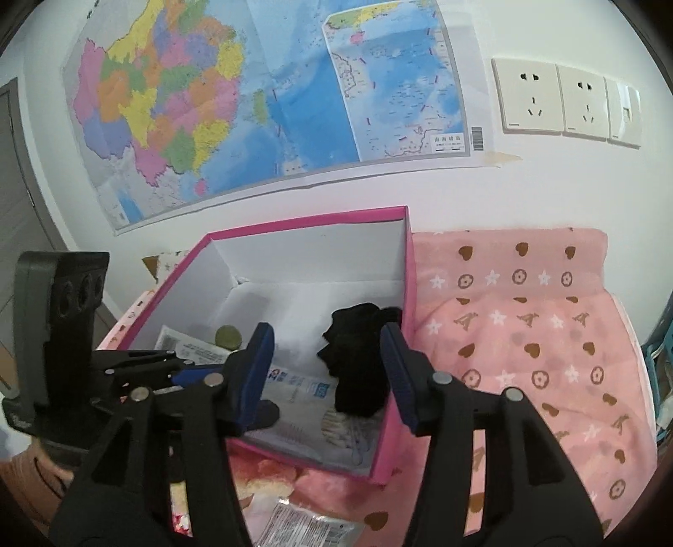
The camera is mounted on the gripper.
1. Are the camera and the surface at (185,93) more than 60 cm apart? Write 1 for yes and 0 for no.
0
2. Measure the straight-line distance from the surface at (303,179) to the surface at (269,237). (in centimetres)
Around 8.9 cm.
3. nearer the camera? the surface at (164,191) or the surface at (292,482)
That would be the surface at (292,482).
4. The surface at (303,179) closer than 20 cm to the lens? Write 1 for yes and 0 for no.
0
